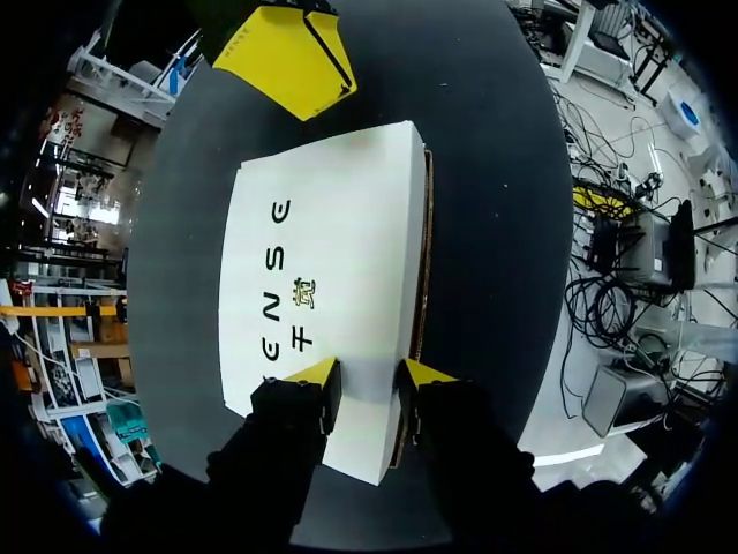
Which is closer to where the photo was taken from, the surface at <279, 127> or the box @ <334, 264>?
In this photo, of the surface at <279, 127> and the box @ <334, 264>, the one closer to the camera is the box @ <334, 264>.
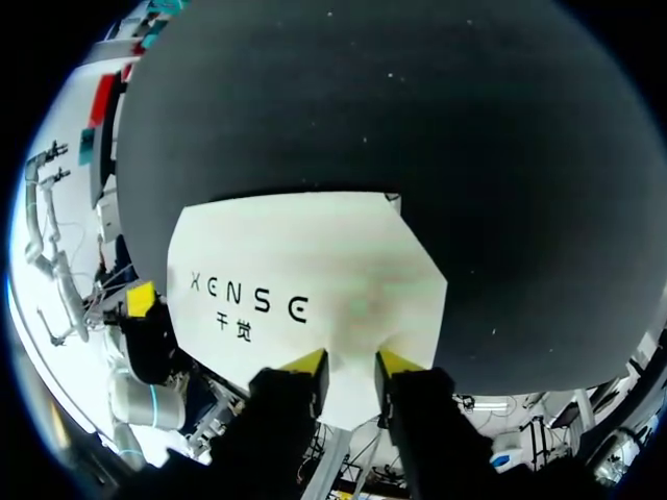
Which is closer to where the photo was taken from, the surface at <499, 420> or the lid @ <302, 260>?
In this photo, of the surface at <499, 420> and the lid @ <302, 260>, the one closer to the camera is the lid @ <302, 260>.
